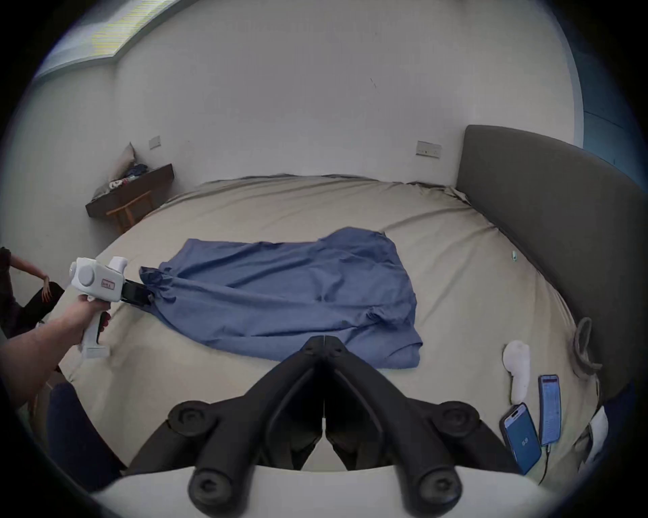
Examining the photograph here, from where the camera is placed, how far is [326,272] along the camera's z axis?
43.6 centimetres

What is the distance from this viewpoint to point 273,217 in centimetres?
67.8

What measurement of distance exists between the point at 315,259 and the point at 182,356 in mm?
364

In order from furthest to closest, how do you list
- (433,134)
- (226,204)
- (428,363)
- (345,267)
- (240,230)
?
(433,134)
(226,204)
(240,230)
(345,267)
(428,363)

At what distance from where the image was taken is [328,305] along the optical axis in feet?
1.182

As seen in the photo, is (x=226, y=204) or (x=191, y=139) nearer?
(x=226, y=204)

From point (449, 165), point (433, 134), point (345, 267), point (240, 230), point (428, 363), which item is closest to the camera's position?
point (428, 363)

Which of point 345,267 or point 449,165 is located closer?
point 345,267

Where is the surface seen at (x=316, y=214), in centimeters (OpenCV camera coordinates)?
(-2.9, -16.7, 69.5)

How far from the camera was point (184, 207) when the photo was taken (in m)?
0.857

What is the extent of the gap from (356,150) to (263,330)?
1.166 m

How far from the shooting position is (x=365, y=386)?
6.3 cm

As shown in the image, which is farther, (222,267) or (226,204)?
(226,204)

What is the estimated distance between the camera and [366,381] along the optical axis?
6.6cm

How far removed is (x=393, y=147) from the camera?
40.94 inches

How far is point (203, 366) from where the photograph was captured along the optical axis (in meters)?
0.249

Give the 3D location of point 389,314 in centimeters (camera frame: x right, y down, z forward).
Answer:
(12.2, 10.1, 33.3)

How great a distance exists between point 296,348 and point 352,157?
1.170 m

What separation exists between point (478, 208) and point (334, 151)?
37.08 inches

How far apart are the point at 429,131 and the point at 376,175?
0.478m

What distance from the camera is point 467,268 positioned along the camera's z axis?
1.458 ft

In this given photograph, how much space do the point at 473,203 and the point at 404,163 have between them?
511mm

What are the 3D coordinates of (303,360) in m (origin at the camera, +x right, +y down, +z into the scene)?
(-0.010, 0.048, 0.084)
